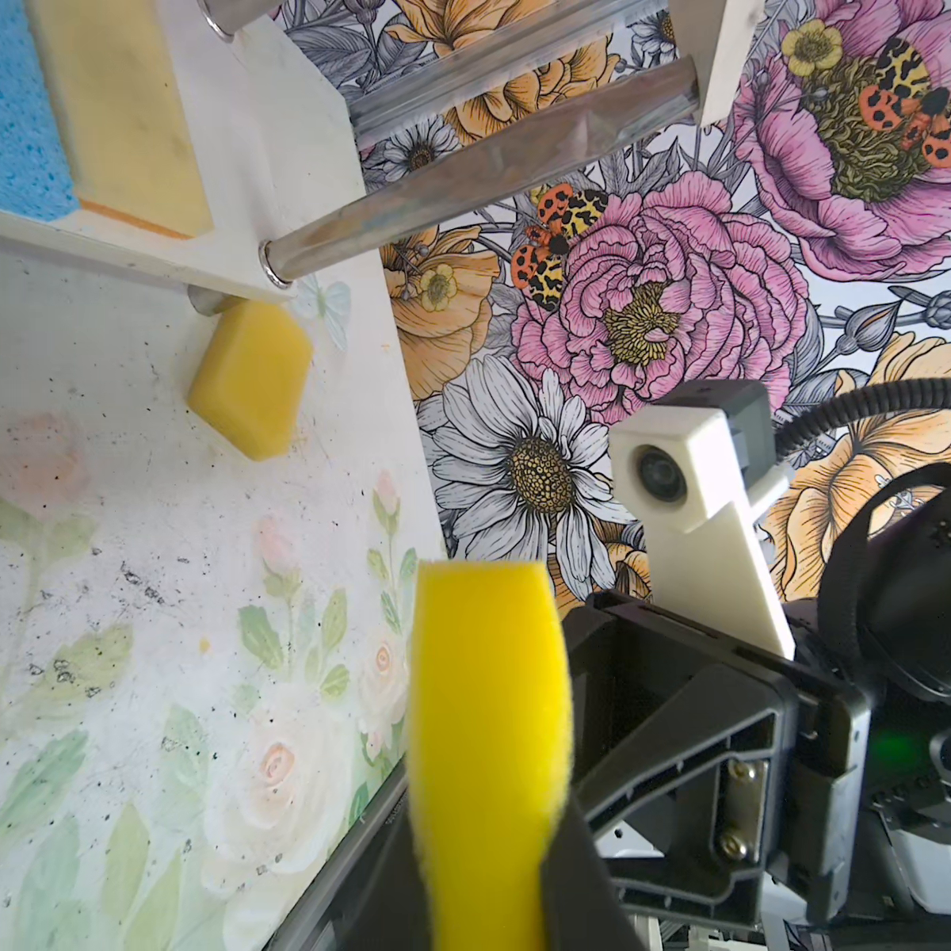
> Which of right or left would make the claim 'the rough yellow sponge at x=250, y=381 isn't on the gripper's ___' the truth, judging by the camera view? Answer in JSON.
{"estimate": "right"}
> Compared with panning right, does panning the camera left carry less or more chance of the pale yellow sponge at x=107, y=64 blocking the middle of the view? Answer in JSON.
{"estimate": "more"}
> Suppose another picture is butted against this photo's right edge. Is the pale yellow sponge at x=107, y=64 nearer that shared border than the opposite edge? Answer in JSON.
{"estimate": "no"}
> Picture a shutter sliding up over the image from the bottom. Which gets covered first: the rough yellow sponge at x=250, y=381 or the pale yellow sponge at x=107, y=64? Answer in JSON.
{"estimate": "the rough yellow sponge"}
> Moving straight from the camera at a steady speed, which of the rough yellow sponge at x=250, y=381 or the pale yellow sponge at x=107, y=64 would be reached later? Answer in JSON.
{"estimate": "the rough yellow sponge"}
